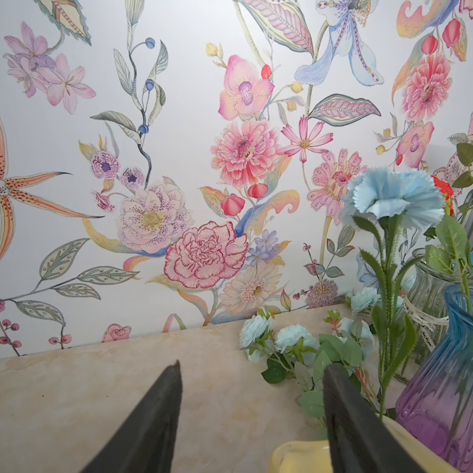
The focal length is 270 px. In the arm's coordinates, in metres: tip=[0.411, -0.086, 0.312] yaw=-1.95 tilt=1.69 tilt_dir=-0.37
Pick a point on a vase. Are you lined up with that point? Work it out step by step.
Vase: pixel (447, 401)
Spot straight below the gripper: below the image
Offset right in the image ~ 0.267 m
Offset up in the image ~ 0.172 m
Image right, in the arm's axes = (cos(yaw), sin(yaw)) = (cos(-1.95), sin(-1.95)) = (-0.370, -0.929)
Image up, in the arm's axes = (-sin(yaw), cos(yaw)) = (0.929, -0.370)
Move = offset right * image right + offset up * image up = 0.267 * (-0.370, -0.929) + 0.172 * (0.929, -0.370) = (0.061, -0.312) m
Target = tip + move = (0.411, -0.086) + (0.061, -0.312) = (0.472, -0.398) m
Length of the move = sqrt(0.061**2 + (-0.312)**2) = 0.318 m
Lined up (within 0.02 m)? 0.318 >= 0.02, so no
